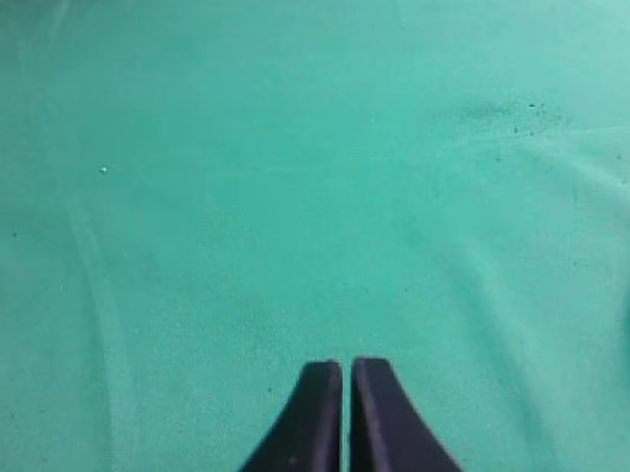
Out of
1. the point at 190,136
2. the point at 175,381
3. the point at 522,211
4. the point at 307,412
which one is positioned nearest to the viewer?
the point at 307,412

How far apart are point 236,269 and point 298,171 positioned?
0.08 meters

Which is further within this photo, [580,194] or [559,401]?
[580,194]

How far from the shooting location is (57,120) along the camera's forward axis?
470 millimetres

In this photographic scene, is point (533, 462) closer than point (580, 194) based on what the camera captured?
Yes

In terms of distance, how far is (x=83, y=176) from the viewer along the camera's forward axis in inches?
16.53

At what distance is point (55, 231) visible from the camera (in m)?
0.38

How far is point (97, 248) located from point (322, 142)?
14.0 centimetres

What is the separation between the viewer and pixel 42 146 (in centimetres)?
44.8

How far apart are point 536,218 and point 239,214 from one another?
0.15 m

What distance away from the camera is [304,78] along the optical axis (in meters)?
0.48

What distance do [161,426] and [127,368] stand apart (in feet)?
0.12

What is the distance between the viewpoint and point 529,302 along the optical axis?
30.5 cm

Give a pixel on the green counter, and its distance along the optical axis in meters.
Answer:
(307, 165), 0.402 meters

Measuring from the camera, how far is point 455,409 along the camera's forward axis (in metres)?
0.27

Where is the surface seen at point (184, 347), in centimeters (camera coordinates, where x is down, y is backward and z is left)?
(4.8, -31.1, 5.7)

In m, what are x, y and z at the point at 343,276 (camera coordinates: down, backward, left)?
(0.019, -0.331, -0.013)

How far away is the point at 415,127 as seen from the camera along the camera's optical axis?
0.42 m
